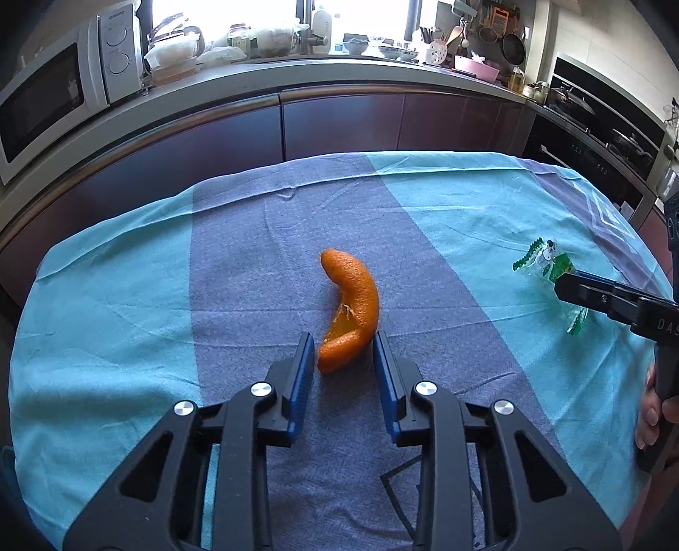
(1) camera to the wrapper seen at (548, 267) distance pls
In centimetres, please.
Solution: Approx. 14.6 cm.
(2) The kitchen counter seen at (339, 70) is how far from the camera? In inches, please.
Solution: Approx. 15.8 in.
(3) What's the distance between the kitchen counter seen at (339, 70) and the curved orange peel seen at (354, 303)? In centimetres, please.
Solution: Approx. 50.3 cm.
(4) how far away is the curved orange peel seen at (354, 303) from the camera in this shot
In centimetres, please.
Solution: Approx. 12.2 cm.
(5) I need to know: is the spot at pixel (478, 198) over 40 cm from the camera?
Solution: Nope.
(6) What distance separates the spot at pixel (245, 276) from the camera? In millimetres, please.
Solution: Approx. 152 mm.
